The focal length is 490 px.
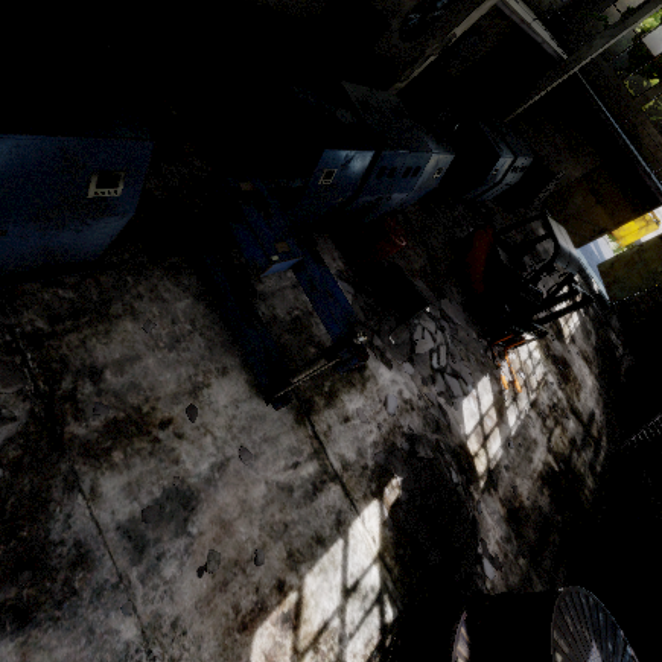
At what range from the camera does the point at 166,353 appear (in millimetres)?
5520

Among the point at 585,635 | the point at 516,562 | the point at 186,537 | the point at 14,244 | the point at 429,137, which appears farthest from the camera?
the point at 429,137

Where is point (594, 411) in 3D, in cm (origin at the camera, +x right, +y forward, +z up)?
(737, 1457, -216)

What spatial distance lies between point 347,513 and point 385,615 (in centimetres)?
117

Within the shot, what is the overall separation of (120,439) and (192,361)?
1.23 metres

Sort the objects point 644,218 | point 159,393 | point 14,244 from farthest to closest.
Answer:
point 644,218, point 159,393, point 14,244

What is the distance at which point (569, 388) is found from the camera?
14.0 m

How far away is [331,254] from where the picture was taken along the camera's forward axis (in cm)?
866

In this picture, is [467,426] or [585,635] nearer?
[585,635]

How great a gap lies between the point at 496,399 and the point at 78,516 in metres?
8.55

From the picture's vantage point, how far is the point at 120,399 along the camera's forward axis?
495 centimetres

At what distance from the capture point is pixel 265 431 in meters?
6.09

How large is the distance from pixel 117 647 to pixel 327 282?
3750mm

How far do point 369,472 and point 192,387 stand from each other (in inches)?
113

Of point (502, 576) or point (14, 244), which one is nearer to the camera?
point (14, 244)

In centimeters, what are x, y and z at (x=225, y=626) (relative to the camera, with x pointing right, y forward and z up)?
(-100, 489, -271)

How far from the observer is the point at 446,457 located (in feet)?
26.7

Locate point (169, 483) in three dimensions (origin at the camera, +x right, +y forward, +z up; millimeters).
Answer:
(-1619, 5000, -1485)

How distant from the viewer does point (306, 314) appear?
752 centimetres

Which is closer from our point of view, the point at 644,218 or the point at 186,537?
the point at 186,537

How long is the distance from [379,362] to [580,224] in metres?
17.9

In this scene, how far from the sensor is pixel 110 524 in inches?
176

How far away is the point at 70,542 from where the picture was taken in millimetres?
4208
